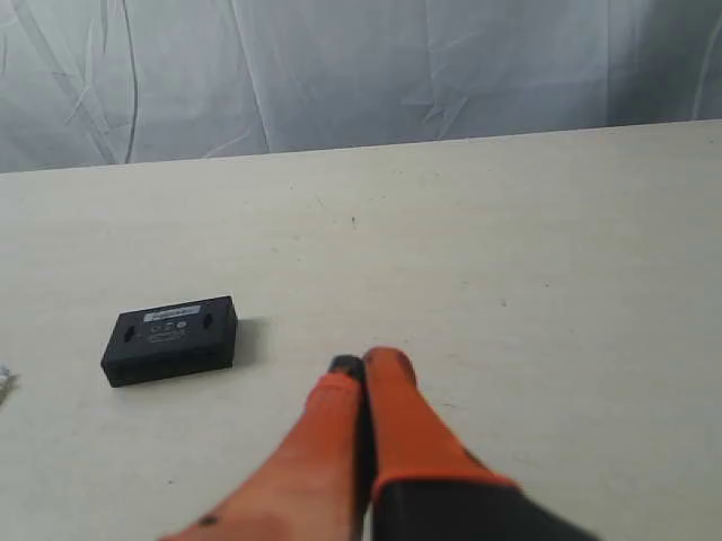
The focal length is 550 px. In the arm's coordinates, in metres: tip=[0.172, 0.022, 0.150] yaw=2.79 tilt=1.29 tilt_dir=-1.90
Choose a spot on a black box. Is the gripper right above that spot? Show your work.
Black box: at (169, 339)
Going straight down, the gripper lands: below the image
Offset right in the image ≈ -0.141 m
Offset up in the image ≈ 0.196 m
Image right, in the arm's axes = (cos(yaw), sin(yaw)) = (cos(2.79), sin(2.79)) = (-0.939, 0.344)
Image up, in the arm's axes = (-sin(yaw), cos(yaw)) = (-0.344, -0.939)
Move = offset right × image right + offset up × image up = -0.141 × (-0.939, 0.344) + 0.196 × (-0.344, -0.939) = (0.065, -0.233) m
Target = tip + move = (0.172, 0.022) + (0.065, -0.233) = (0.237, -0.211) m
Distance to move = √(0.065² + (-0.233)²) = 0.242 m
Lined up (within 0.02 m)? 0.242 ≥ 0.02, so no
